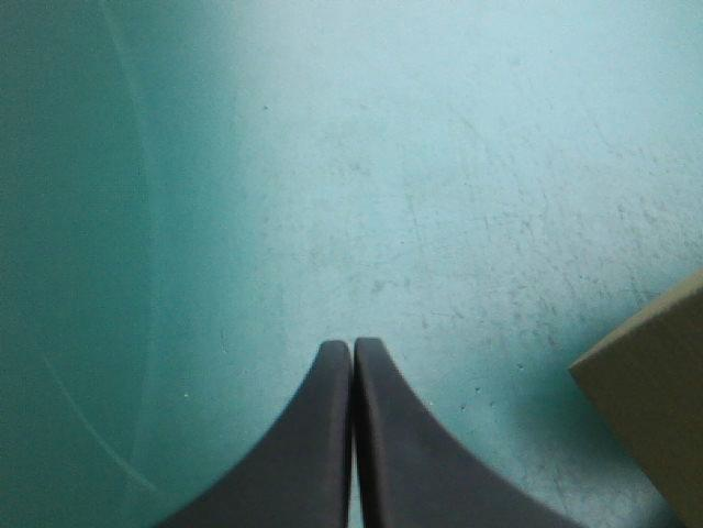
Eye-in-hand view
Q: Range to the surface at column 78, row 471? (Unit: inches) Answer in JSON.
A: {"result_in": 10.2}
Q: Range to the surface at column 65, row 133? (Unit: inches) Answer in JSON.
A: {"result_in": 13.6}
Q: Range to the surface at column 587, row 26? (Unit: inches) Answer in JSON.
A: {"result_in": 18.6}
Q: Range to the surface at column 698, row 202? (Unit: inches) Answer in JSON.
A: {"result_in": 15.8}
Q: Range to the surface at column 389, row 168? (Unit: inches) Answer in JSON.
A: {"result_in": 14.6}
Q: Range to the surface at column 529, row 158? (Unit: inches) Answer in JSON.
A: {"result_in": 15.5}
